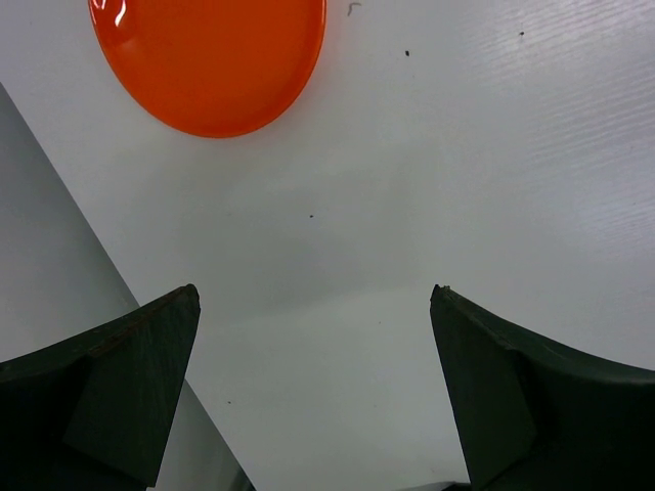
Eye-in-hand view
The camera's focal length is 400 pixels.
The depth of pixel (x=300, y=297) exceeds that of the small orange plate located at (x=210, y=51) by 70 millimetres.
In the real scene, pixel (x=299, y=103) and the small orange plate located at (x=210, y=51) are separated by 64 millimetres, point to point.
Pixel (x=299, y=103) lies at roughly 262 millimetres from the camera.
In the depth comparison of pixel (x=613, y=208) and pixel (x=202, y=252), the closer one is pixel (x=613, y=208).
